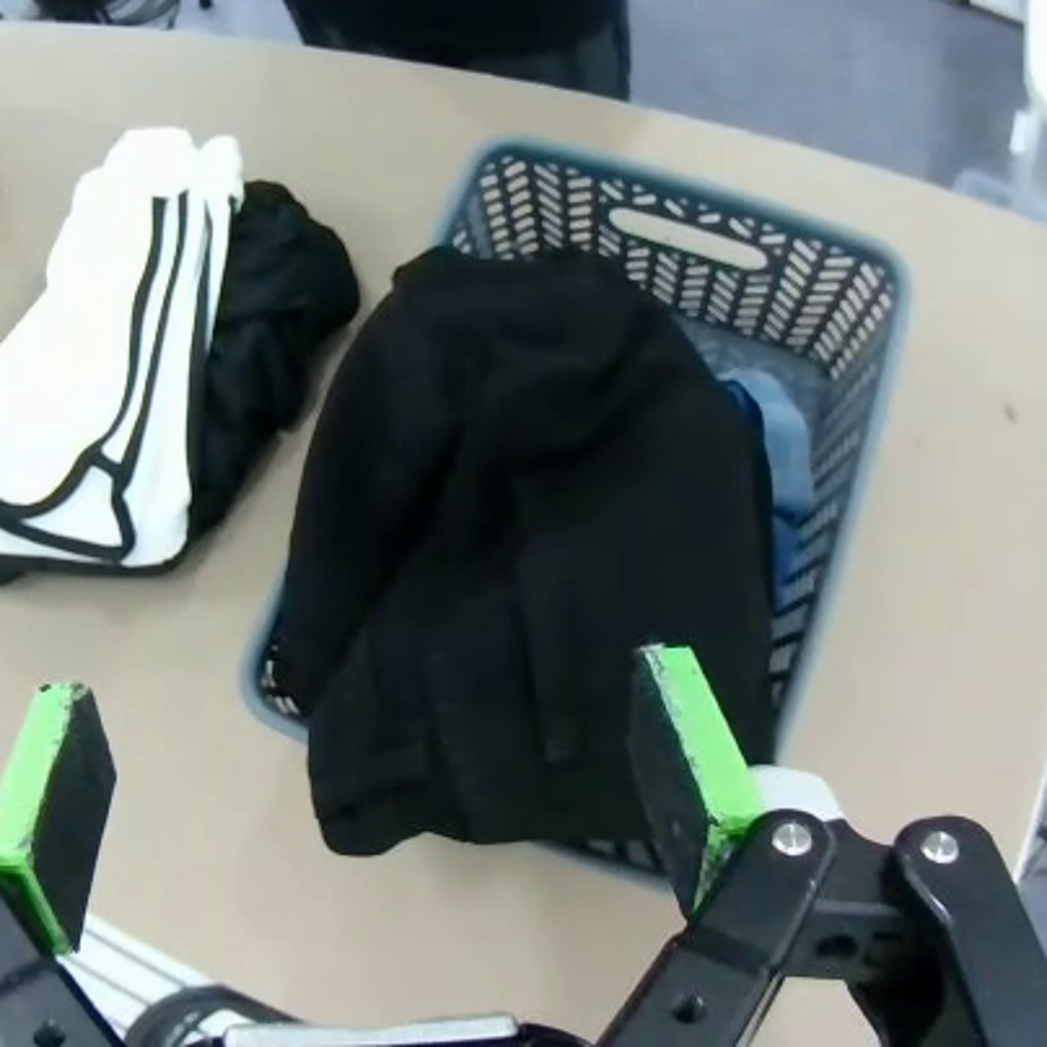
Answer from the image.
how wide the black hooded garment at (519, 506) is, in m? 0.194 m
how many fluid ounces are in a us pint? 16 fluid ounces
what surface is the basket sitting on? a beige tabletop
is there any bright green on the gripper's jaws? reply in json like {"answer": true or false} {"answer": true}
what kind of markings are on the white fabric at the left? black stripes or lines
